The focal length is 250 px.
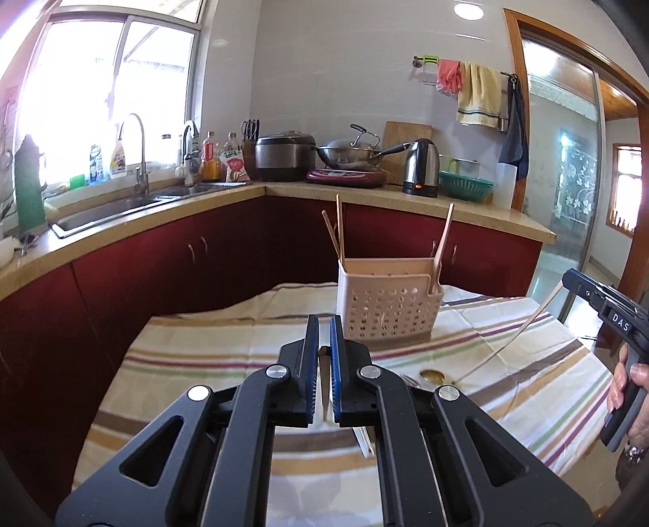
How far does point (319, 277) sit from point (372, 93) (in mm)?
1075

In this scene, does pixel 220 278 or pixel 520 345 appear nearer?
pixel 520 345

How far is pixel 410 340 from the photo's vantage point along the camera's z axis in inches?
16.73

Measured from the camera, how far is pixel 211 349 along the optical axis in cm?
38.7

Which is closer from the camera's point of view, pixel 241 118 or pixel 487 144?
pixel 487 144

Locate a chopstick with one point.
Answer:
(324, 389)

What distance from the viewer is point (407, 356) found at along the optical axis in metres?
0.40

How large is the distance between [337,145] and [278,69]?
0.96 meters

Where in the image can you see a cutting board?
(405,136)

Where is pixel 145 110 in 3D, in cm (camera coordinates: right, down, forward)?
(-96.5, -80.8, 89.1)

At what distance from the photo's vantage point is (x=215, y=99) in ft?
3.94

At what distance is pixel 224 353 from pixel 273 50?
1890 millimetres

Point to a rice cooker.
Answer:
[286, 155]

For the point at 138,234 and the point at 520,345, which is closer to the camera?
the point at 520,345

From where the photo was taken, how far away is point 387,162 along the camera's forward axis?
122.6cm

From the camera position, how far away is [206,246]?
751 millimetres

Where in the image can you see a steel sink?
[121,209]

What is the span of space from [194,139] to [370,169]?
3.021 ft

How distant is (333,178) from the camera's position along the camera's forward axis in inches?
38.64

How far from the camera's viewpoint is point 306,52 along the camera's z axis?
1.20 meters

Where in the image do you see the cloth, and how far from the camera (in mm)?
(202, 364), 352 mm

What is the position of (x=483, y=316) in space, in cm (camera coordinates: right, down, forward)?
(37.9, 13.1, 50.2)
